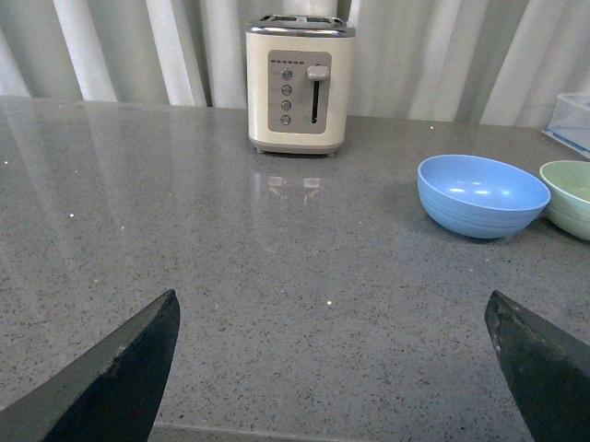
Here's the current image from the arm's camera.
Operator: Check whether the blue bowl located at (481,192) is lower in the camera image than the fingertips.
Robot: No.
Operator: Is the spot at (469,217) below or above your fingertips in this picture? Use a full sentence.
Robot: The spot at (469,217) appears above the fingertips in the picture.
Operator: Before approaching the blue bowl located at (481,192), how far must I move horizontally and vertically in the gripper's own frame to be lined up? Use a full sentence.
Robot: To line the gripper up with the blue bowl located at (481,192) in its own frame, it should move 22.0 cm to the right and 11.9 cm down.
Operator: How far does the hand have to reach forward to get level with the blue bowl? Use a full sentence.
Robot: To be level with the blue bowl, the gripper must still advance 33.0 cm.
